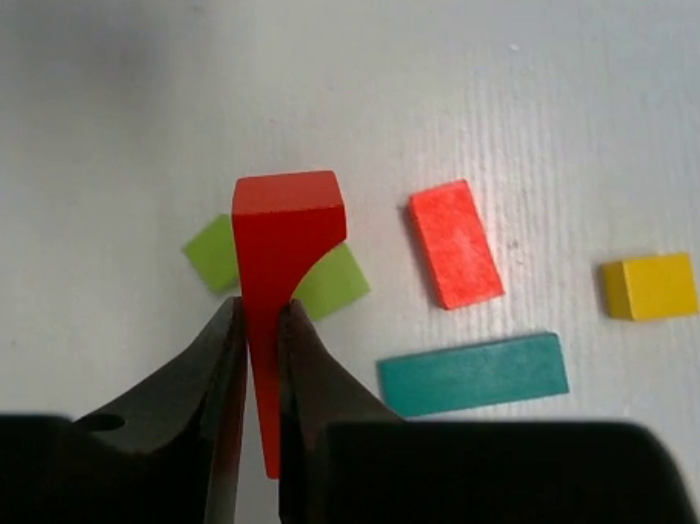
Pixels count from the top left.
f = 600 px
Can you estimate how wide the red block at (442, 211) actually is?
Maybe 2.4 centimeters.
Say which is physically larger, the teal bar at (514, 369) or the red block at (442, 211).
my pick is the teal bar
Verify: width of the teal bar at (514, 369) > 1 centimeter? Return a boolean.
true
